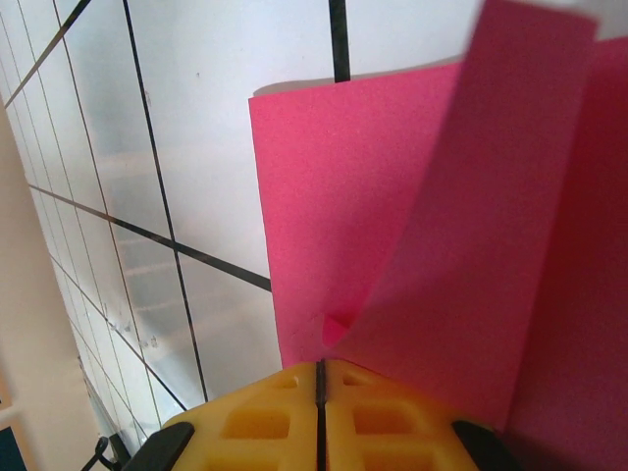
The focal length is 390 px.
what depth is the spot at column 69, row 457 at
[a] 30.6 centimetres
[b] 66.4 centimetres
b
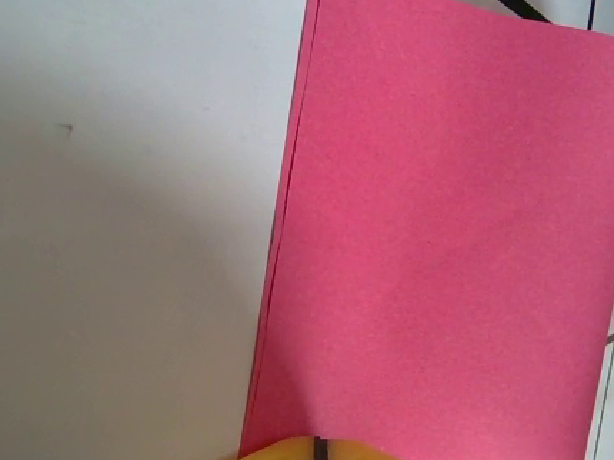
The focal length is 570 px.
what depth is the spot at column 264, row 396 at
[a] 8.6 centimetres
[b] 18.6 centimetres
a
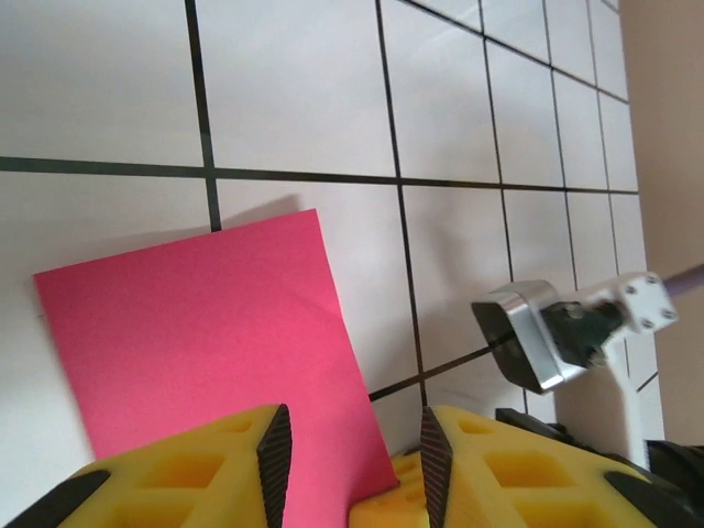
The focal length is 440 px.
what depth is the spot at column 265, row 37 at
[a] 2.1 centimetres
[b] 8.6 centimetres
[c] 4.2 centimetres
[d] 17.4 centimetres
d
